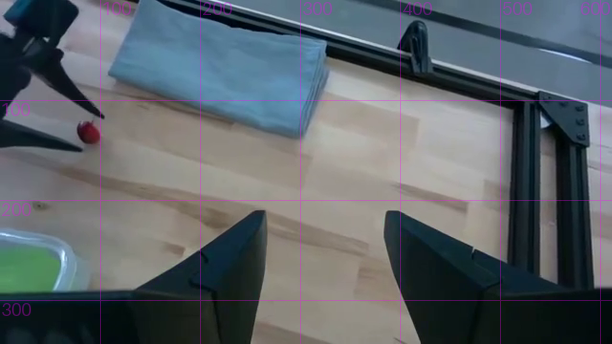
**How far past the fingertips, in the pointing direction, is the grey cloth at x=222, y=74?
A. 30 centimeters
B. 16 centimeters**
A

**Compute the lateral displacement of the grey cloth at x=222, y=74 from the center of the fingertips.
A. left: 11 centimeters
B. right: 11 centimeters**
A

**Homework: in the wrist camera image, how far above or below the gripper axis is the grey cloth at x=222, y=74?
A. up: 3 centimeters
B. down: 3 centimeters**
A

